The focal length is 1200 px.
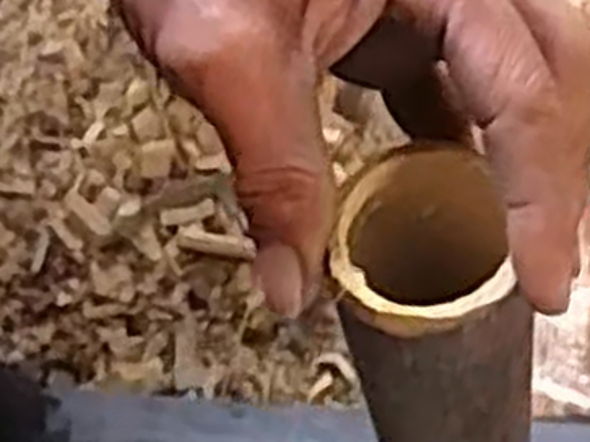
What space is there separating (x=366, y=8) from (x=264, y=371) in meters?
0.324

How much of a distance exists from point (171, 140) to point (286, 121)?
1.067ft

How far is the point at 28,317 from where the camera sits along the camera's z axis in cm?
60.0

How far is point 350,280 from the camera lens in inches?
11.77

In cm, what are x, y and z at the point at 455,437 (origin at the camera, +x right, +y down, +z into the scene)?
(4.9, 6.6, 36.4)

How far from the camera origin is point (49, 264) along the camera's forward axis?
1.988 feet

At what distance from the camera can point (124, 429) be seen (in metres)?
0.507

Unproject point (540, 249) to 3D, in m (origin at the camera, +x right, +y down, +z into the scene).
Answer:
(0.060, 0.007, 0.288)

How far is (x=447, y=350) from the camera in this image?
0.303 m

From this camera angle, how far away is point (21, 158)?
2.021 feet

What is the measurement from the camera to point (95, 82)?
620mm

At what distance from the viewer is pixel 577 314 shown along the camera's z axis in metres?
0.525

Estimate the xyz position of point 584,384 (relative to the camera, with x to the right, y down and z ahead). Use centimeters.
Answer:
(12.7, 7.2, 52.1)

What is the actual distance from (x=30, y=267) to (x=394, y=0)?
36.1 cm

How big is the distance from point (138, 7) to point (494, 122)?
9.2 centimetres

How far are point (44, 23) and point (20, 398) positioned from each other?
22.0 centimetres

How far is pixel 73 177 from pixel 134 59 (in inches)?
2.68

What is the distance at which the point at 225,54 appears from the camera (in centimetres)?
28.4
